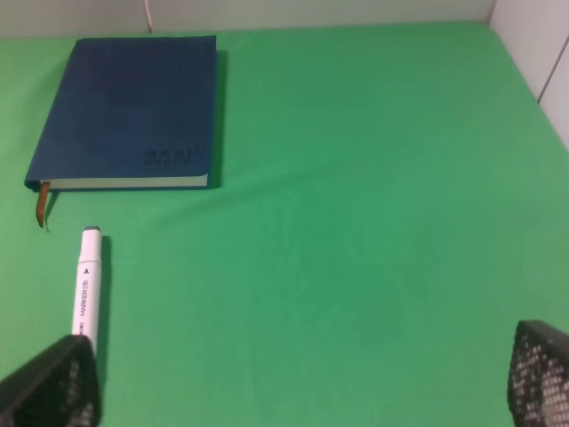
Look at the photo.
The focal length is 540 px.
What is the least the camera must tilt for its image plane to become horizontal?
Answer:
40°
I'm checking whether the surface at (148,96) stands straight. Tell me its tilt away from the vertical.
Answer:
89°
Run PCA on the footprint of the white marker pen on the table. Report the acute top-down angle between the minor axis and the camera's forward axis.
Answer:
82°
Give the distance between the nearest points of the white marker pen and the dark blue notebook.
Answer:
0.053 m
